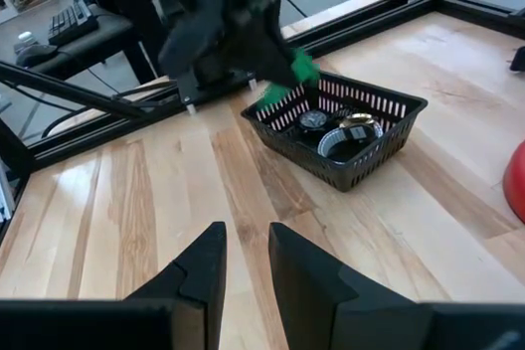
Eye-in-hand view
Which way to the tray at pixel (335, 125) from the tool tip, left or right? Right.
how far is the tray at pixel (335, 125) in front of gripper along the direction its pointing 26.1 cm.
